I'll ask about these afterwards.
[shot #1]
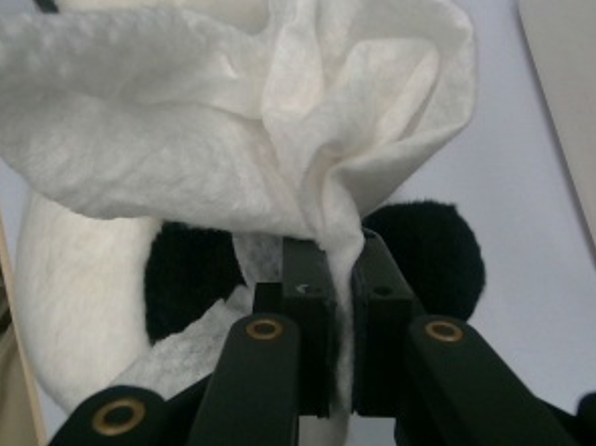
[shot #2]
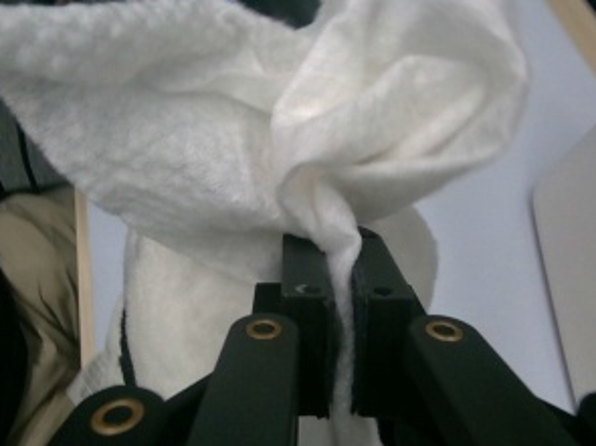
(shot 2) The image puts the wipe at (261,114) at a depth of 3.9 inches.
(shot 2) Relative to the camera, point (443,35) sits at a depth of 3.4 inches.
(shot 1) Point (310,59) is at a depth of 4.0 inches.
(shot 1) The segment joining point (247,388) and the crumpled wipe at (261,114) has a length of 2.6 inches.
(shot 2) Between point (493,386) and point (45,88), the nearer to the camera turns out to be point (493,386).
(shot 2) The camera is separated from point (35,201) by 17.8 inches.
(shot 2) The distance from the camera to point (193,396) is 2.5 inches.
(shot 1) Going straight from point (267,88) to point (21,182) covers 8.5 inches.
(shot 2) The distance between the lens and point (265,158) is 3.7 inches.
